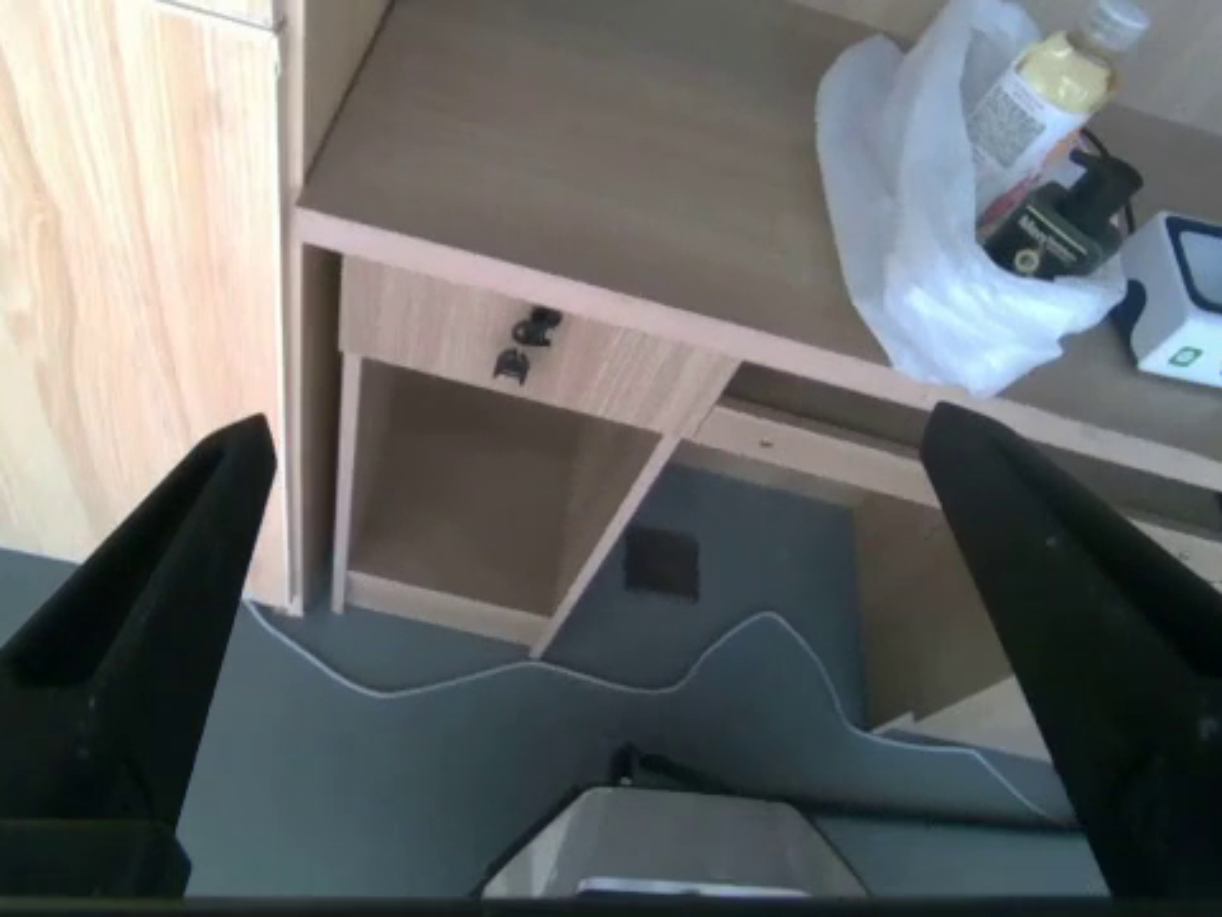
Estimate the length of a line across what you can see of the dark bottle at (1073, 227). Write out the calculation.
Real size ≈ 6.4 cm
Edge pixels: (1042, 185), (1100, 263)
Apparent size = √((1100 - 1042)² + (263 - 185)²) = 97 px
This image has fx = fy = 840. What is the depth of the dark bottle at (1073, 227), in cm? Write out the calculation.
Distance from the camera = focal length · real size / apparent size = 840 · 6.4 / 97 = 55.4 cm
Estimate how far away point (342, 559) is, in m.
0.99
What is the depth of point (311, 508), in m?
0.89
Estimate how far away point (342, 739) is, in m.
1.05
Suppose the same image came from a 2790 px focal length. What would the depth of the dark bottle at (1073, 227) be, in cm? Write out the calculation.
Distance from the camera = focal length · real size / apparent size = 2790 · 6.4 / 97 = 184.1 cm
